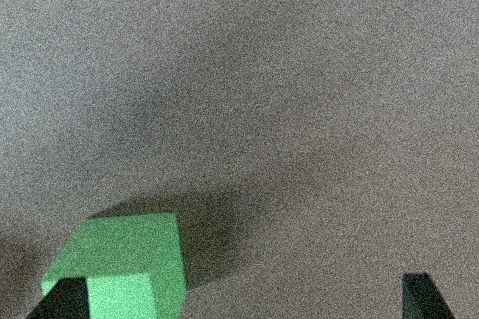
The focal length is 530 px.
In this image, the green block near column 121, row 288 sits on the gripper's left.
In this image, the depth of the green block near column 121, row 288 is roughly 0.282 m.
